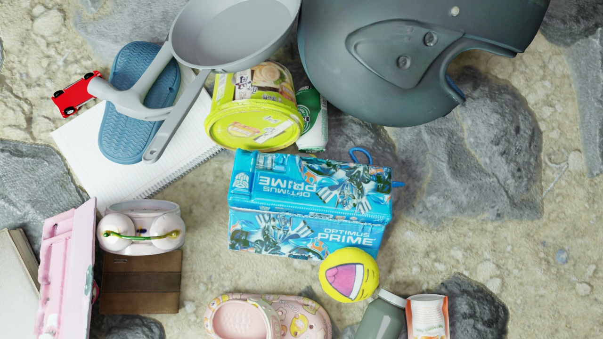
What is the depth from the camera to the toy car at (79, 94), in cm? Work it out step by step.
Opposite edges: (54, 104), (102, 76)
True span across the view: about 8.8 cm
Span in the image = sqrt((102 - 54)^2 + (104 - 76)^2) = 56 px
Focal length: about 430 px
Distance from the camera = focal length * true span / span in the image = 430 * 8.8 / 56 = 67.6 cm
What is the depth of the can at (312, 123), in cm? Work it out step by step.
Opposite edges: (311, 85), (311, 152)
True span across the view: about 10.7 cm
Span in the image = 152 - 85 = 67 px
Distance from the camera = focal length * true span / span in the image = 430 * 10.7 / 67 = 68.7 cm
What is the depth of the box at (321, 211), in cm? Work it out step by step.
Opposite edges: (226, 198), (391, 215)
True span across the view: about 25.2 cm
Span in the image = sqrt((391 - 226)^2 + (215 - 198)^2) = 166 px
Distance from the camera = focal length * true span / span in the image = 430 * 25.2 / 166 = 65.3 cm
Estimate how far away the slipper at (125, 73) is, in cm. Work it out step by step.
Opposite edges: (155, 44), (122, 164)
True span across the view: about 19.5 cm
Span in the image = sqrt((155 - 122)^2 + (164 - 44)^2) = 124 px
Distance from the camera = focal length * true span / span in the image = 430 * 19.5 / 124 = 67.6 cm
